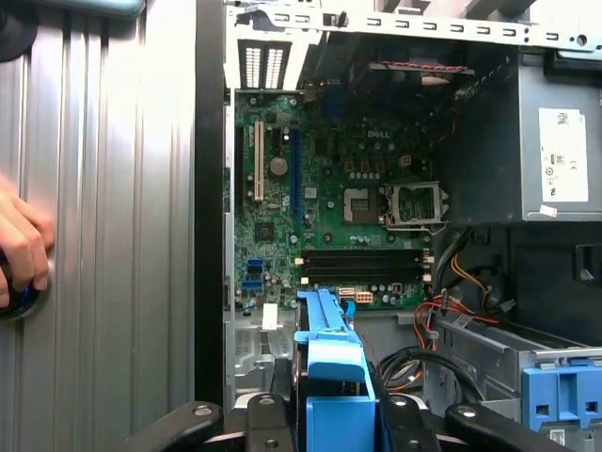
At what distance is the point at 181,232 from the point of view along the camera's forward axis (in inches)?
16.56

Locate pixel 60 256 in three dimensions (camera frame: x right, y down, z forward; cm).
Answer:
(-26.3, 2.8, 40.3)

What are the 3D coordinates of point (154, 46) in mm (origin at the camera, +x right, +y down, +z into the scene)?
(-166, -210, 420)

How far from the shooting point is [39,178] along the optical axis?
1.319 ft

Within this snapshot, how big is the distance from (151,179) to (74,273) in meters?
0.133

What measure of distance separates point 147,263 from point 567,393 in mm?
414

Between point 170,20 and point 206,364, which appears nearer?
point 206,364

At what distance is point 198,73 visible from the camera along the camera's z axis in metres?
0.256

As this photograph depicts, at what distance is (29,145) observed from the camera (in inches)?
15.81

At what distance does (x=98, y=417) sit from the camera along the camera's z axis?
0.405m

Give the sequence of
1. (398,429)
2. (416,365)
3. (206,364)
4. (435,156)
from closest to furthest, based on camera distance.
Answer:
(398,429) < (206,364) < (416,365) < (435,156)

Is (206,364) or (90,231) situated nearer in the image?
(206,364)

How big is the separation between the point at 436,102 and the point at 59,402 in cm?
50.7

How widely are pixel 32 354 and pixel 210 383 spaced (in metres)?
0.273

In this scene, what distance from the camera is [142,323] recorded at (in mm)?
413

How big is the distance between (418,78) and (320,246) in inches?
7.74

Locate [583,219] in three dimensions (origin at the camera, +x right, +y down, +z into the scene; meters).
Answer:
(0.237, -0.009, 0.309)

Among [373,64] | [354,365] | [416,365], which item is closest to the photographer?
[354,365]

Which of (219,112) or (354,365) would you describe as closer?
(354,365)

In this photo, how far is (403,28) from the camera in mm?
276

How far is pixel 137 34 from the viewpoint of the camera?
16.46 inches

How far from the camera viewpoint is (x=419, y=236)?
0.435 meters

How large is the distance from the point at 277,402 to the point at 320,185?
330 mm
